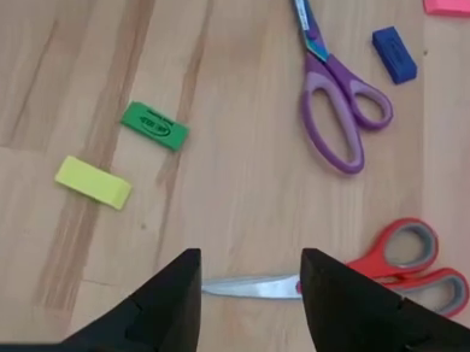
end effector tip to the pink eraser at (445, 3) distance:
36.4 cm
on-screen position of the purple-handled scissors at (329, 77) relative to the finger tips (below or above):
above
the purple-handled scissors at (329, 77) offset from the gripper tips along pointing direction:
22.5 cm
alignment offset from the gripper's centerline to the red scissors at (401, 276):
right 12.2 cm / down 9.1 cm
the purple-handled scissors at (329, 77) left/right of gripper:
right
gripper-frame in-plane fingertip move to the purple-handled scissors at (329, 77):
right 8.1 cm / up 3.6 cm
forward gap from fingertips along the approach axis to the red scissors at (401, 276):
13.9 cm
